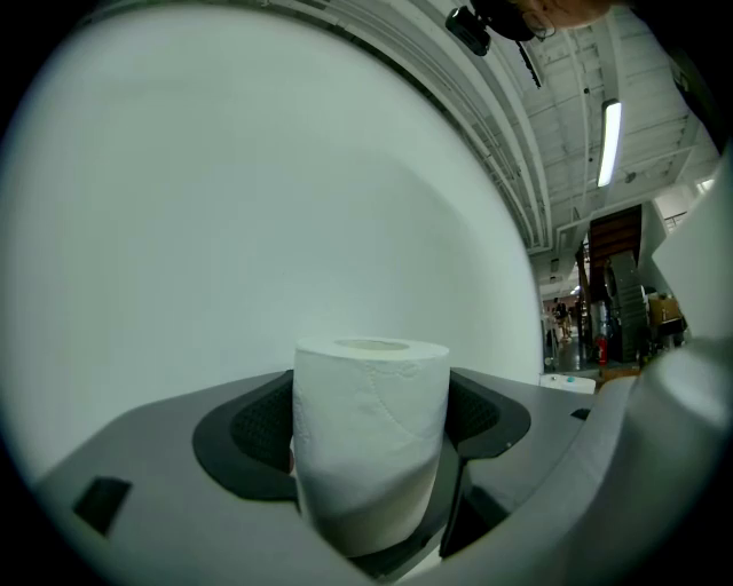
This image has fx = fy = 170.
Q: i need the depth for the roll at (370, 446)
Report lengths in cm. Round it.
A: 5cm
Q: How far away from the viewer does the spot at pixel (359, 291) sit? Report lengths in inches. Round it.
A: 6in
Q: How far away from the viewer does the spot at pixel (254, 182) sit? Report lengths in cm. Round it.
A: 11cm
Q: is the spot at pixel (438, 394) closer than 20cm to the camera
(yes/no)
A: yes
